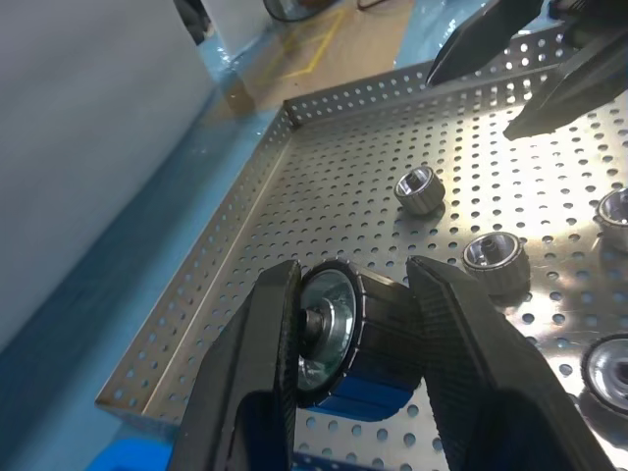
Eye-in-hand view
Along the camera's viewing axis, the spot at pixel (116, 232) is 496 mm out.
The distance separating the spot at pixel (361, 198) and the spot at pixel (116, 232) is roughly 338 mm.
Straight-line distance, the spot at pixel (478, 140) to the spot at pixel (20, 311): 503 mm.
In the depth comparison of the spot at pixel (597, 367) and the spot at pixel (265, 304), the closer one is the spot at pixel (265, 304).
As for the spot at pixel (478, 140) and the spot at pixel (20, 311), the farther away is the spot at pixel (20, 311).
